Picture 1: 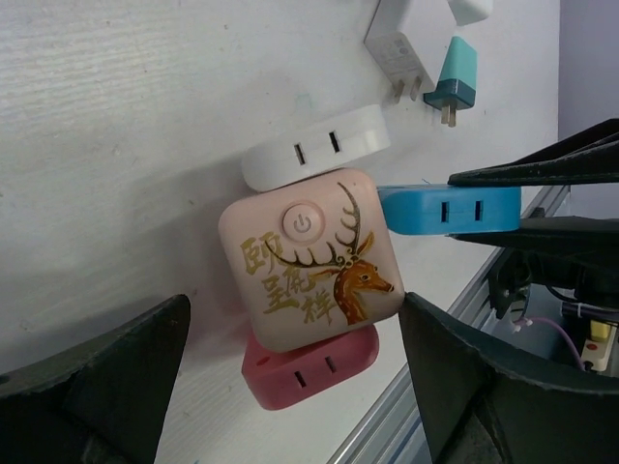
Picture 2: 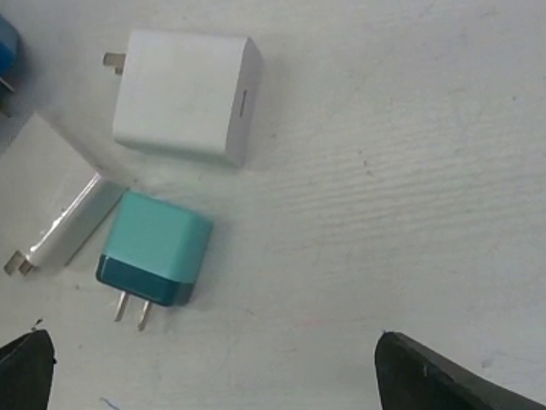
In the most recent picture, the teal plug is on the left.
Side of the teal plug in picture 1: right.
